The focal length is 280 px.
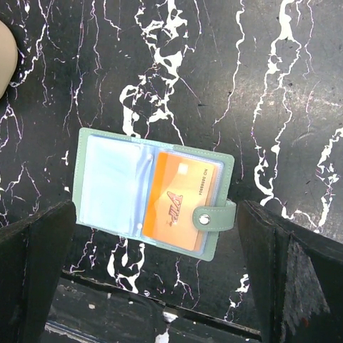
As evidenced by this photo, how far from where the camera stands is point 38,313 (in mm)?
102

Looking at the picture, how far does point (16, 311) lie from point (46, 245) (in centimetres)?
2.6

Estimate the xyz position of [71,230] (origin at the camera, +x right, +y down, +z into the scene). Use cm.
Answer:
(-5.0, 2.9, 13.8)

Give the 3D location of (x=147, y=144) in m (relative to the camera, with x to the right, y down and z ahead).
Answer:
(-0.023, -0.027, 0.274)

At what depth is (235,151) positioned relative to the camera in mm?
256

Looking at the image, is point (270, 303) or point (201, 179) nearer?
point (270, 303)

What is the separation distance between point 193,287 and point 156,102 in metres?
0.187

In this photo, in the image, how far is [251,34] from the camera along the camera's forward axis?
241 mm

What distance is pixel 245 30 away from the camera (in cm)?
24.2

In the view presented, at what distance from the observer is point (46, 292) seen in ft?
0.356

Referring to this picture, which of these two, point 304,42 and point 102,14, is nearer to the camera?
point 304,42

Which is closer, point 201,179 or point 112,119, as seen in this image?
point 201,179

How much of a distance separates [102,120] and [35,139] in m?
0.088

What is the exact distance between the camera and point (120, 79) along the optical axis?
0.911 feet

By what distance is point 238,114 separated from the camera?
25.1 centimetres

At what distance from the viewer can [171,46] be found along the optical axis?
10.25 inches

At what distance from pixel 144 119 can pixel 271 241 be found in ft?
0.658
